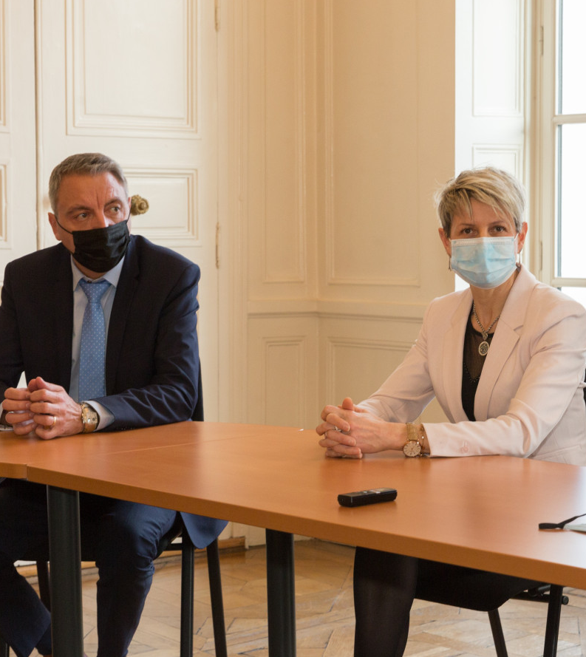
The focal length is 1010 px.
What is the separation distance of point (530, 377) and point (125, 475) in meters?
0.89

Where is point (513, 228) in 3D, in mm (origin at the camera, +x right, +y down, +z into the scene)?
(508, -229, 2323)

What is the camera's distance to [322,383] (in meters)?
4.32

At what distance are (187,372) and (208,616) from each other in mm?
1218

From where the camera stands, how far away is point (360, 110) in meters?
4.07

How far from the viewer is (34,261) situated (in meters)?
2.58

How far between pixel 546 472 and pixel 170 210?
8.32 ft

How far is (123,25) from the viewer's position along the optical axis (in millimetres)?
3839

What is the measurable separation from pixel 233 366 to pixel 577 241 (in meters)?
1.44

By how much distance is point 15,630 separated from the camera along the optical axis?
7.20ft

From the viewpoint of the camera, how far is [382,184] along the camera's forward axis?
4.01 m

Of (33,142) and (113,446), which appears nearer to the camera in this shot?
(113,446)

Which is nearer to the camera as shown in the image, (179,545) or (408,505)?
(408,505)

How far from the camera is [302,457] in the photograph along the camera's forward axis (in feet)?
6.21

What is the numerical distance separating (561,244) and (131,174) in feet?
5.50

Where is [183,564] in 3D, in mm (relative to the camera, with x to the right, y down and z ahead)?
(-259, 561, 2374)

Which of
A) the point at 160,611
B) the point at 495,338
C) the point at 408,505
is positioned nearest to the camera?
the point at 408,505

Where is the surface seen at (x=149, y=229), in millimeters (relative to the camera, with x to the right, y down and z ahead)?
(-559, -386, 3917)

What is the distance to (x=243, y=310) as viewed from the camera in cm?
415

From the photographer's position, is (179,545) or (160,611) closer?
(179,545)

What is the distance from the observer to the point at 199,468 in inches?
70.1

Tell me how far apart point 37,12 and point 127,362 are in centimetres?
181

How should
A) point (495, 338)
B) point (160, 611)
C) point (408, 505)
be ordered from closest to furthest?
point (408, 505), point (495, 338), point (160, 611)
